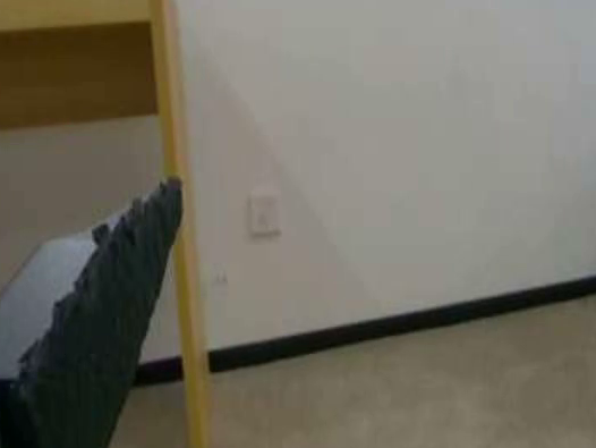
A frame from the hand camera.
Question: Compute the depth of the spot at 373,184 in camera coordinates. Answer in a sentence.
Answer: The distance from the camera to the spot at 373,184 is 5.1 ft.

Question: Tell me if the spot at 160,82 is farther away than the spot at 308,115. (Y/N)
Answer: N

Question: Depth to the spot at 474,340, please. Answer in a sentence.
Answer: The distance between the lens and the spot at 474,340 is 4.9 ft.

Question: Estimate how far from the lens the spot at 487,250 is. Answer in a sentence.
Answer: From the viewpoint of this photo, the spot at 487,250 is 5.3 ft away.

